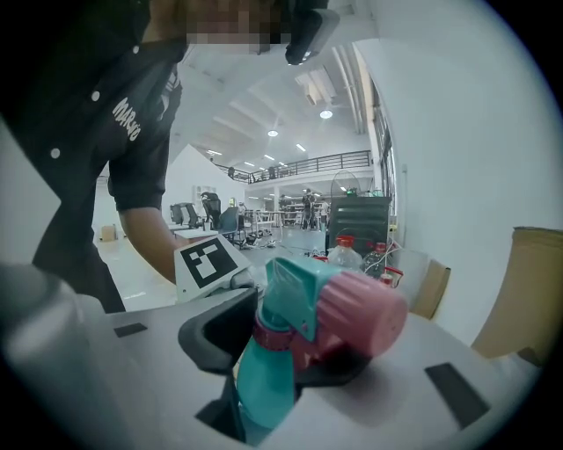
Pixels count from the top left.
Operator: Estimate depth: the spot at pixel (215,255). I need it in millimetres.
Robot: ~150 mm
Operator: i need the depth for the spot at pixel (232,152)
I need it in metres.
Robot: ~6.349 m
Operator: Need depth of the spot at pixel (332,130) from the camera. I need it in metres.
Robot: ~5.181 m
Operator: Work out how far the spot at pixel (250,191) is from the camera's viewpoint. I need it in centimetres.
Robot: ~711.0 cm
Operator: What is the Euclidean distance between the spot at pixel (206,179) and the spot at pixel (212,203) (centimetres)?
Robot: ~315.2 cm
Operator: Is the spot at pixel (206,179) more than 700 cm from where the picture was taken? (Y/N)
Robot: N
